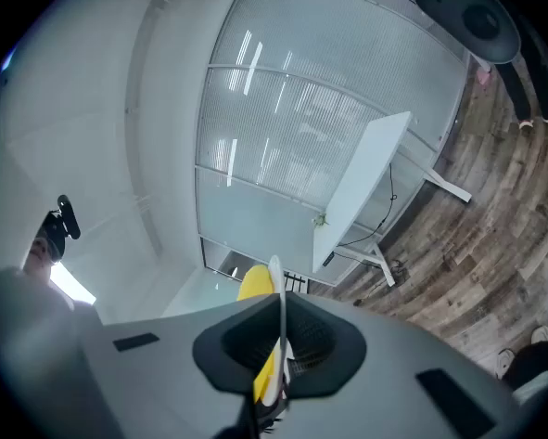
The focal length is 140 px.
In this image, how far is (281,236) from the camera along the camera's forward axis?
172.8cm

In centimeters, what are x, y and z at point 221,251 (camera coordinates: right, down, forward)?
(-100.5, 59.2, 253.4)

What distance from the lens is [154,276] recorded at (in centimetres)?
238.3

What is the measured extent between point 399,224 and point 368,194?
3.332 feet

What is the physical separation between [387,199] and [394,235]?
1.341 feet

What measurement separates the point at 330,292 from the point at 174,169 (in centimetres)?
300.4

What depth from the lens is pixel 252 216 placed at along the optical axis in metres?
1.68

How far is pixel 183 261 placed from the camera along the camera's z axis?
9.079 feet

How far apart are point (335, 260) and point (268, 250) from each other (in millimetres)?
923

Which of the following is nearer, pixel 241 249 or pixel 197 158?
pixel 197 158

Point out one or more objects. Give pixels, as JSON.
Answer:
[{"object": "corn", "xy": [252, 284]}, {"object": "plate", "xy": [276, 275]}]

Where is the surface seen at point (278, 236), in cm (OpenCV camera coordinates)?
(5.7, 20.9, 173.8)

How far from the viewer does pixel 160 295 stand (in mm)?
2203

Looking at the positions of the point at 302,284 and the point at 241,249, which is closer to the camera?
the point at 241,249

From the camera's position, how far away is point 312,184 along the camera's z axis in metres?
1.31

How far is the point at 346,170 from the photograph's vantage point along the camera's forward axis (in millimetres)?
1151

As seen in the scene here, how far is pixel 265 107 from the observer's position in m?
1.05

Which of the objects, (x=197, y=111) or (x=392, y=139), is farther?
(x=197, y=111)
